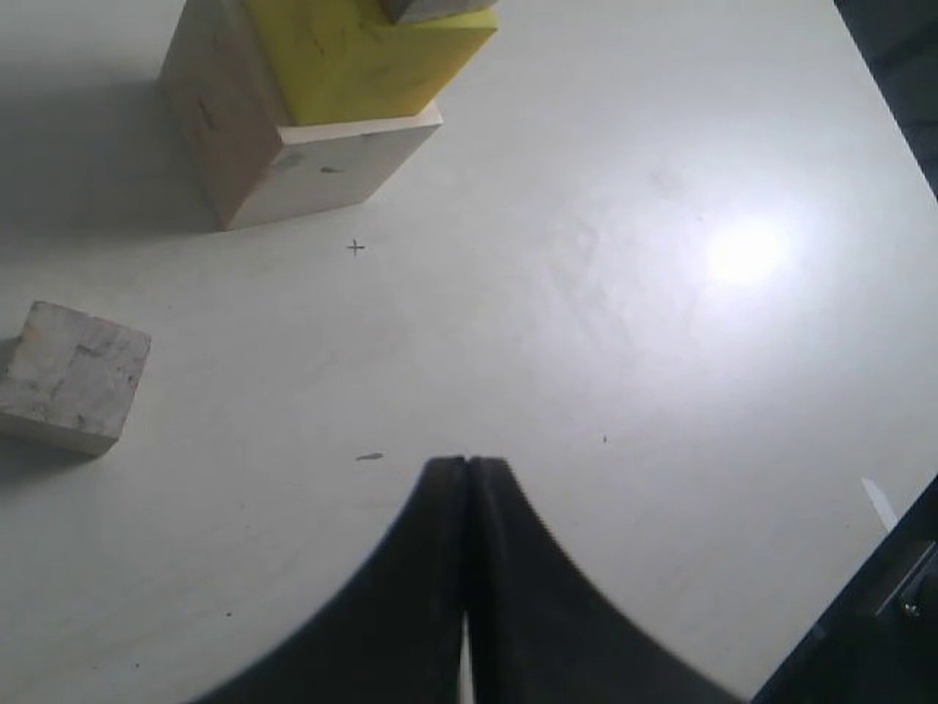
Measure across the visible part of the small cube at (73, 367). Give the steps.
Actual size ≈ 4.5 cm
Edge pixels: (49, 443), (89, 317)
Apparent size = √((89 − 49)² + (443 − 317)²) = 132 px
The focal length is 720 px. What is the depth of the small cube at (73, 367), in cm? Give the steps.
Distance from the camera = focal length × actual size ÷ apparent size = 720 × 4.5 ÷ 132 = 24.5 cm
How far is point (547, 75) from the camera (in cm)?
49.3
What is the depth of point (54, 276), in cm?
28.5
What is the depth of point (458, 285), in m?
0.39
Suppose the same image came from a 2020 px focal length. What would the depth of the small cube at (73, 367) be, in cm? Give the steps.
Distance from the camera = focal length × actual size ÷ apparent size = 2020 × 4.5 ÷ 132 = 68.9 cm
